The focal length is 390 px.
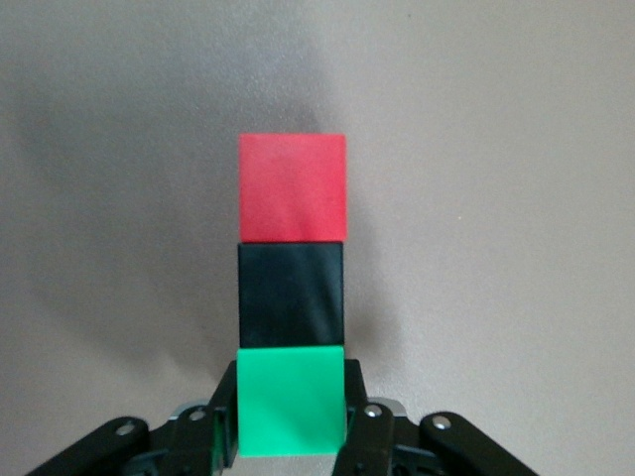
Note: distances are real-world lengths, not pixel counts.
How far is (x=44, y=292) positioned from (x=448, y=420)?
0.524ft

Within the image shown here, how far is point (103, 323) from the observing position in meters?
0.16

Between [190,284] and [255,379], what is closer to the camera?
[255,379]

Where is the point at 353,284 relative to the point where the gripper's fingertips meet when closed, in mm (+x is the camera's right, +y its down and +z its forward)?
(25, -41, 0)

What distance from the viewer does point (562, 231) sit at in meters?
0.17

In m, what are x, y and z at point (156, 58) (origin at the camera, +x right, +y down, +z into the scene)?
(-0.069, -0.076, 0.160)

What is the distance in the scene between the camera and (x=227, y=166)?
0.16 meters

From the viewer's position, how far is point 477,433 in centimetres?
10.2

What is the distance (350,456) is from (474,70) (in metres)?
0.16

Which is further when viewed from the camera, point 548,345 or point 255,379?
point 548,345

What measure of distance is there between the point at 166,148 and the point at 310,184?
0.246 ft

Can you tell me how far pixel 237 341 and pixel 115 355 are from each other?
0.05 m

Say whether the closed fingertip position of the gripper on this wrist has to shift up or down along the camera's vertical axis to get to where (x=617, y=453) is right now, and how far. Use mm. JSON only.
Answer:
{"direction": "down", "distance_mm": 36}

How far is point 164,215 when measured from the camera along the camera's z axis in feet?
0.52

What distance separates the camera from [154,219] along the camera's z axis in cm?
15.9

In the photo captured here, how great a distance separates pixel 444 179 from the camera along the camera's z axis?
0.549 feet

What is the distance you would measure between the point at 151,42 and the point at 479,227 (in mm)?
161

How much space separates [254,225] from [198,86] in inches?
3.09

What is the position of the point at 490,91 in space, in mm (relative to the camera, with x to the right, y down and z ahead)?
(76, -66, 169)

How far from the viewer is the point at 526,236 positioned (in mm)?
169

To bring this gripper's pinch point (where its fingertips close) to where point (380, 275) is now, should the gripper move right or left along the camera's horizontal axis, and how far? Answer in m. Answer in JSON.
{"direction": "right", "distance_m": 0.037}

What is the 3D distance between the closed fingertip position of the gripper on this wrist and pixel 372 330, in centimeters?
3.9

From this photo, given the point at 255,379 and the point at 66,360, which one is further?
the point at 66,360

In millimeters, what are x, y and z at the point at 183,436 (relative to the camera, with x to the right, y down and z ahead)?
(-37, 54, 103)

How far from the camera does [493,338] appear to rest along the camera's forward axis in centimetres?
16.8
